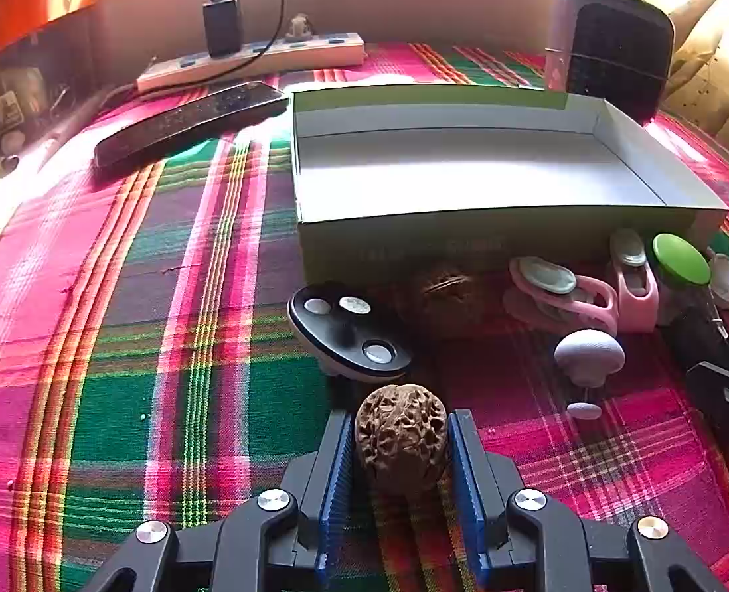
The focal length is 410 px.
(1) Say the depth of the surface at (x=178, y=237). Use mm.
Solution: Approximately 195 millimeters.
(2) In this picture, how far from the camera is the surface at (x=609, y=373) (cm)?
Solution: Approximately 12.2 centimeters.
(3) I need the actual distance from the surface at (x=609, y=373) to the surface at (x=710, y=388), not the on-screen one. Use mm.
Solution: Approximately 46 millimeters.
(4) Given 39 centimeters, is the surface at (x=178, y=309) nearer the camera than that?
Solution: Yes.
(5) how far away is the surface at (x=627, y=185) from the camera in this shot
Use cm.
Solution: Approximately 22.9 centimeters.
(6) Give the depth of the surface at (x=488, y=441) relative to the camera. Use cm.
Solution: Approximately 12.1 centimeters.
